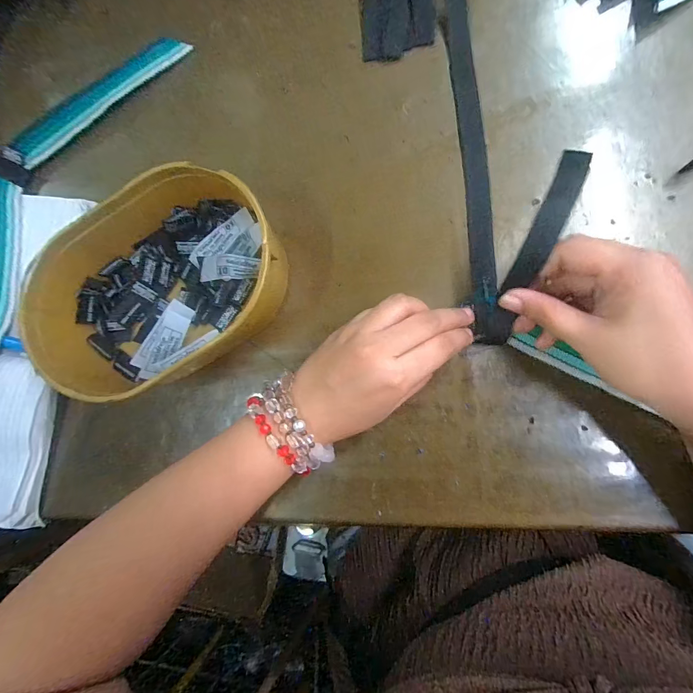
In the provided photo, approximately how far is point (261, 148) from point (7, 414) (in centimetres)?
30.1

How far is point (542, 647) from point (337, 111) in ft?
1.335

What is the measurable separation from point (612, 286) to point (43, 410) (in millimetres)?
421

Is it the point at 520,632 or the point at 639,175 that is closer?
the point at 520,632

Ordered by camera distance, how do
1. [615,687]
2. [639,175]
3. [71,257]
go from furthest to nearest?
[71,257] > [639,175] > [615,687]

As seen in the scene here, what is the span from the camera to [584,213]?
0.254 metres

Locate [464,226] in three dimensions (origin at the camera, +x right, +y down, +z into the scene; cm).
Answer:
(9.0, -9.1, 26.8)

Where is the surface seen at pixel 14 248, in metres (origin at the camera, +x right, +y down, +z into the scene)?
(-0.297, -0.088, 0.330)

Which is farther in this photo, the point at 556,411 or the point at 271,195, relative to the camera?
the point at 271,195

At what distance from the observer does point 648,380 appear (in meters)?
0.182

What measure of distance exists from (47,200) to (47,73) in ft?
0.404

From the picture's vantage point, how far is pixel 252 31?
0.313 meters

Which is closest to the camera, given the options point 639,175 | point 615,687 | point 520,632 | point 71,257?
point 615,687

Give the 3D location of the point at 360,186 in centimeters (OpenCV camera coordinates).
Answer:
(1.2, -12.9, 28.9)

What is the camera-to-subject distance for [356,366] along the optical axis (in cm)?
21.3

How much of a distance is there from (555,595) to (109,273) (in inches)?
16.41

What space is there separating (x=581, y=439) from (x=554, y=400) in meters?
0.032

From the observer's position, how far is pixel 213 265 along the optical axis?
0.270 metres

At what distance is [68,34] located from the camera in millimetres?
338

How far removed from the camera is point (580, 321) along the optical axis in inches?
7.72

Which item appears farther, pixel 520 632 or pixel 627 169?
pixel 627 169

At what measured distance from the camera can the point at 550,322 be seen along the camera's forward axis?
0.207 meters

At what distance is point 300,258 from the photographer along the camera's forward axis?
290 millimetres
